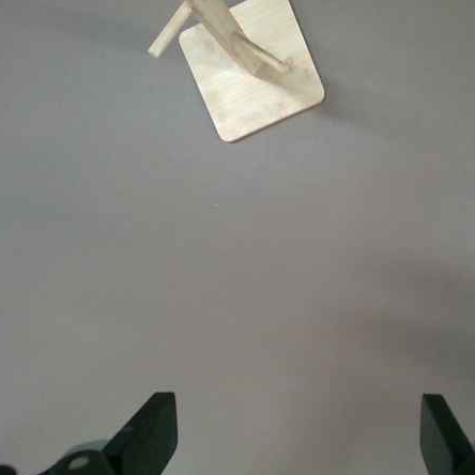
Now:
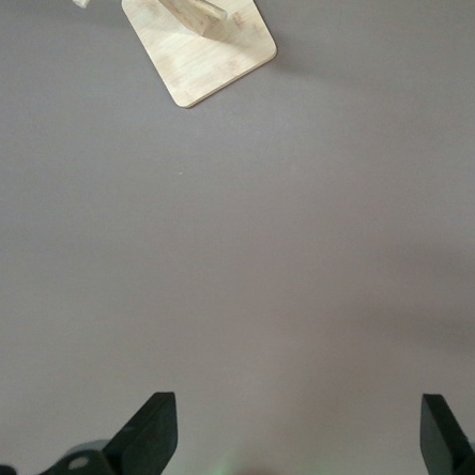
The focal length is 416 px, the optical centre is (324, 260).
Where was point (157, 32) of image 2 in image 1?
[210, 68]
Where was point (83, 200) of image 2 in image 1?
[118, 221]
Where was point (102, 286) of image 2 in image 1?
[126, 306]
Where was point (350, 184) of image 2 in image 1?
[383, 232]
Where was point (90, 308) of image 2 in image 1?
[111, 327]
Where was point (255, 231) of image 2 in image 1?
[284, 268]
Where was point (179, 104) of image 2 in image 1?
[223, 138]
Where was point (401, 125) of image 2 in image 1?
[439, 179]
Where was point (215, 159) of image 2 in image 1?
[252, 195]
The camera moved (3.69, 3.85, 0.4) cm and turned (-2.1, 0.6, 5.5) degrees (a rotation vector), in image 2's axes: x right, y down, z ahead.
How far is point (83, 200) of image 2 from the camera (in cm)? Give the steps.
Match in image 1: (118, 221)
Lens distortion: small
Corrected for the turn = (118, 221) rotated by (2.1, -0.6, -5.5) degrees = (108, 226)
Shift in y = 226 - 200 = 26 px
Pixels from centre = 226 - 260 = -34 px
Depth = (focal length · move down - pixels from centre · move ahead) / shift = (416 · 3.85 - (-34) · 0.4) / 26 = (1601.6 - (-13.6)) / 26 = 1615.2 / 26 = 62.1 cm
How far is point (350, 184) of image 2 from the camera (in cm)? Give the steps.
Match in image 1: (383, 232)
Lens distortion: small
Corrected for the turn = (383, 232) rotated by (2.1, -0.6, -5.5) degrees = (375, 211)
Shift in y = 211 - 184 = 27 px
Pixels from centre = 211 - 260 = -49 px
Depth = (focal length · move down - pixels from centre · move ahead) / shift = (416 · 3.85 - (-49) · 0.4) / 27 = (1601.6 - (-19.6)) / 27 = 1621.2 / 27 = 60.0 cm
